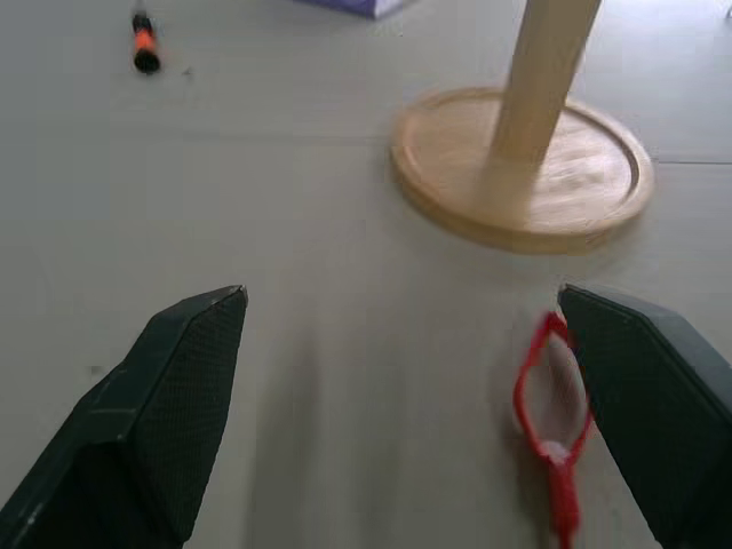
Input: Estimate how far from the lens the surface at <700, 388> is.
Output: around 6.1 cm
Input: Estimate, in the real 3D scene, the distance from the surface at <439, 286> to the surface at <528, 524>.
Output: around 9.0 cm
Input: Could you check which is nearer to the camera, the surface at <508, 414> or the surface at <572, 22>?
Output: the surface at <508, 414>
